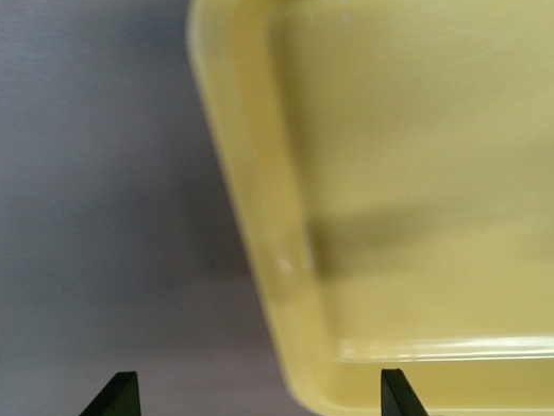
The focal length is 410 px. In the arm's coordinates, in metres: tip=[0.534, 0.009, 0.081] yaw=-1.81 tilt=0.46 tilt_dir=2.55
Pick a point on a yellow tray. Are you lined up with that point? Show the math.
Yellow tray: pixel (418, 127)
Spot straight below the gripper: (284, 281)
Error right in the image ≈ 0.058 m
Error up in the image ≈ 0.077 m
Image right, in the arm's axes = (cos(yaw), sin(yaw)) = (cos(-1.81), sin(-1.81)) = (-0.237, -0.972)
Image up, in the arm's axes = (-sin(yaw), cos(yaw)) = (0.972, -0.237)
Move = error right × image right + error up × image up = 0.058 × (-0.237, -0.972) + 0.077 × (0.972, -0.237) = (0.061, -0.075) m
Goal = tip + move = (0.534, 0.009) + (0.061, -0.075) = (0.595, -0.066) m
Distance to move = √(0.061² + (-0.075)²) = 0.097 m
Lined up (within 0.02 m)? 0.097 ≥ 0.02, so no
